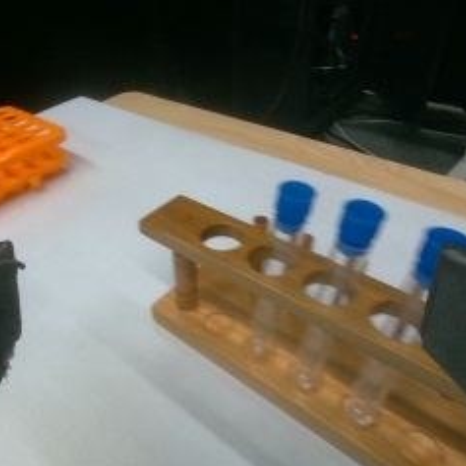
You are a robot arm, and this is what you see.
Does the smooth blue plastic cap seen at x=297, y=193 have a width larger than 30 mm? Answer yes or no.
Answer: No.
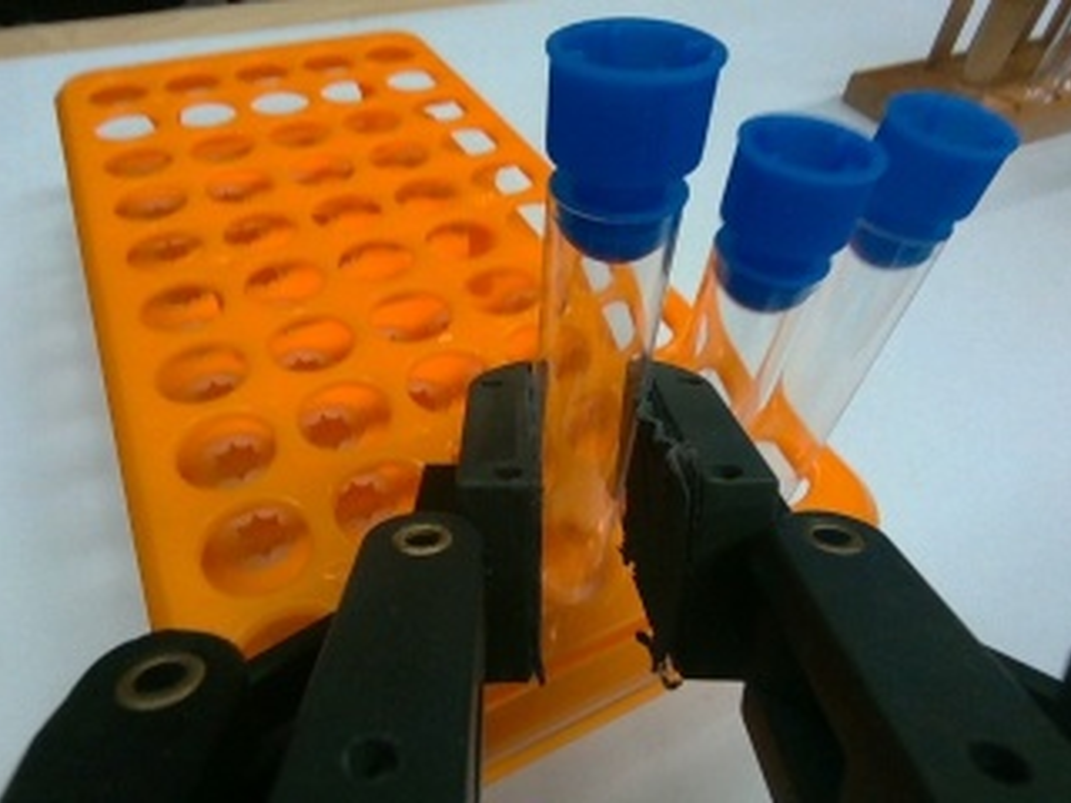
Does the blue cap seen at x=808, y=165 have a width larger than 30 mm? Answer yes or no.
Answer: No.
